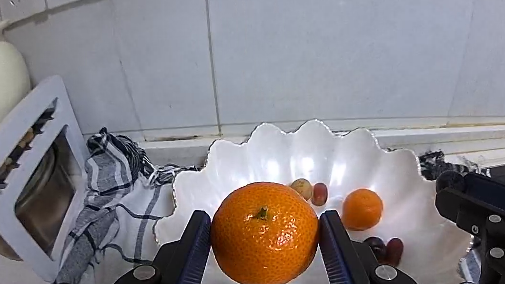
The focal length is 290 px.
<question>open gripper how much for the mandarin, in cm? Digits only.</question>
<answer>4.4</answer>
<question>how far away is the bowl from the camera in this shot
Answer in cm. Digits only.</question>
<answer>28.9</answer>
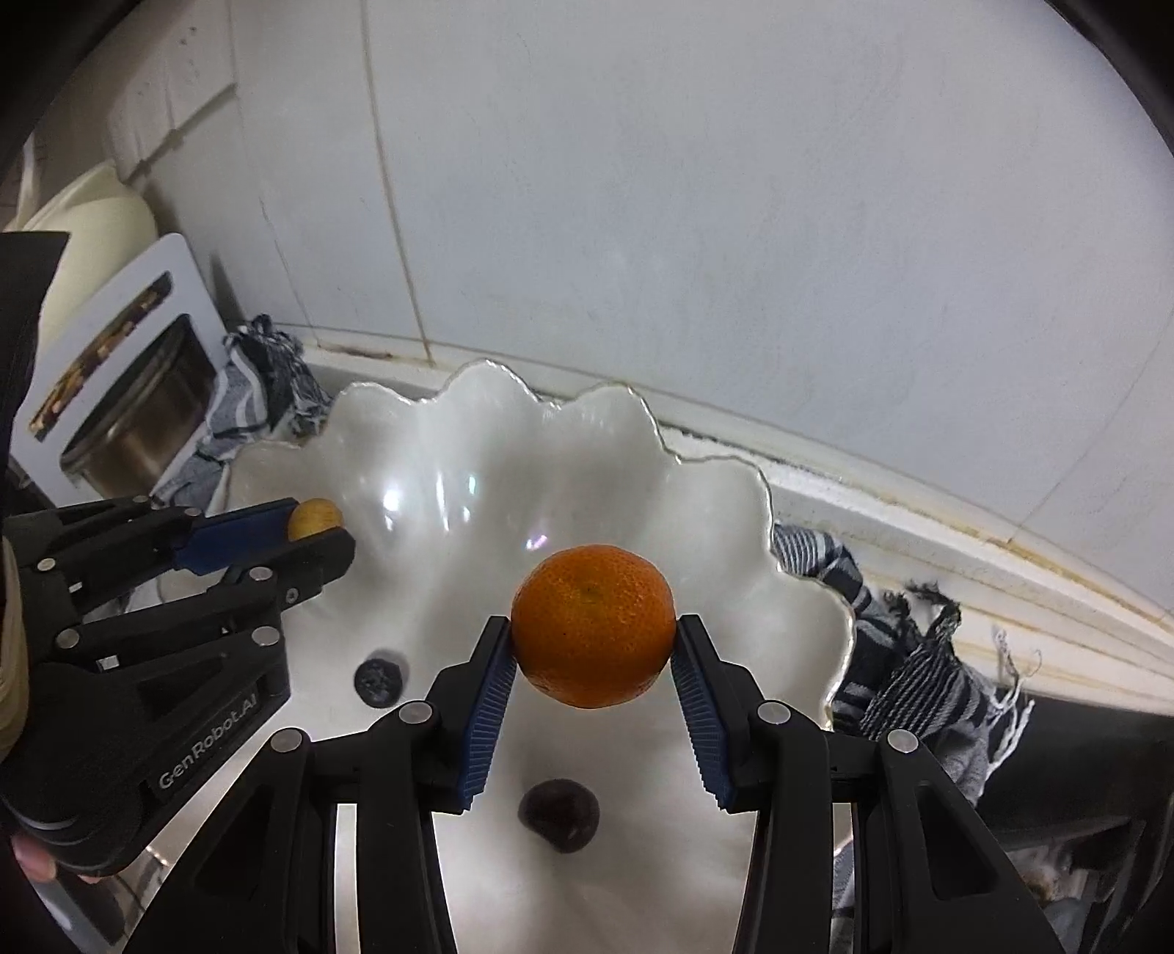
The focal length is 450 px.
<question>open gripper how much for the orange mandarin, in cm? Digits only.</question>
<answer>4.2</answer>
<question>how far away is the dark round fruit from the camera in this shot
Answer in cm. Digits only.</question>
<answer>13.2</answer>
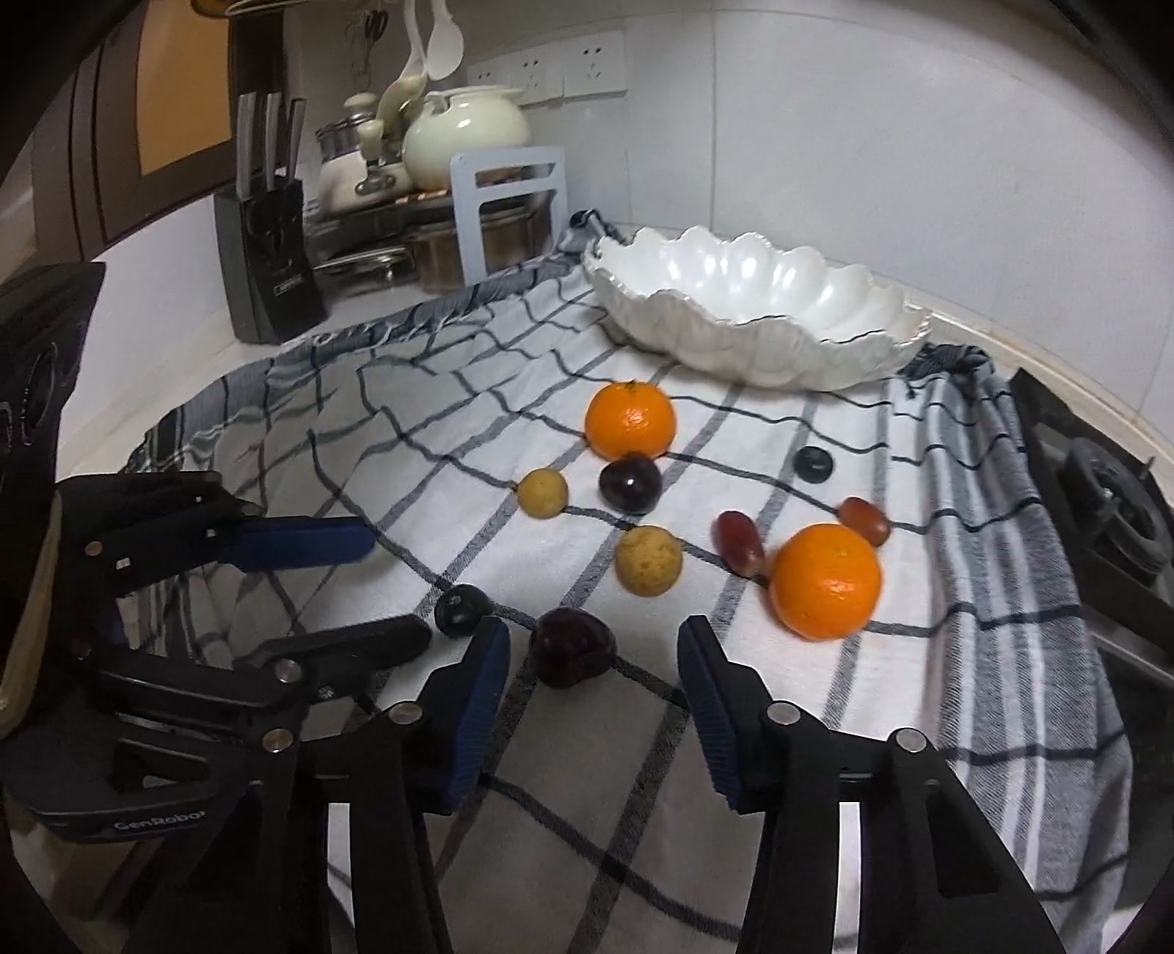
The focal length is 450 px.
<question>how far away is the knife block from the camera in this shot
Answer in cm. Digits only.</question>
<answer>38.0</answer>
